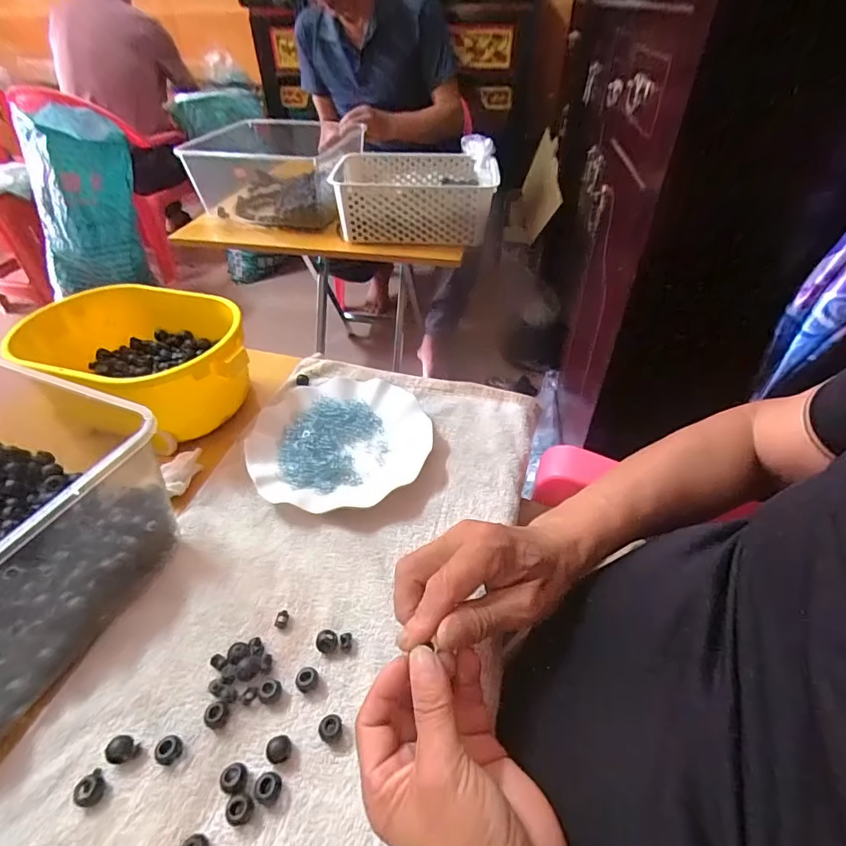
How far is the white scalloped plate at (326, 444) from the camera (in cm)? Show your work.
Edge pixels: (243, 447), (432, 447)
Physical size ~ 19.9 cm
Size in pixels = 432 - 243 = 189 px
Focal length ~ 470 px
Distance from the camera = focal length * physical size / size in pixels = 470 * 19.9 / 189 = 49.5 cm
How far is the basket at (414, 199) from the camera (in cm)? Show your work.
Edge pixels: (329, 178), (499, 183)
Physical size ~ 34.1 cm
Size in pixels = sqrt((499 - 329)**2 + (183 - 178)**2) = 170 px
Distance from the camera = focal length * physical size / size in pixels = 470 * 34.1 / 170 = 94.3 cm
